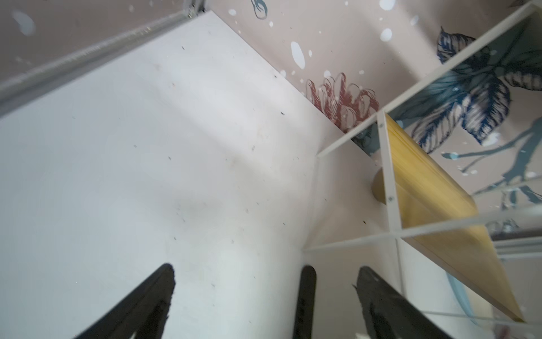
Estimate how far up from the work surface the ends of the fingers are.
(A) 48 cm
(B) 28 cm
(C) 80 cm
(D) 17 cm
(D)
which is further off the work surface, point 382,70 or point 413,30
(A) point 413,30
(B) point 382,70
(A)
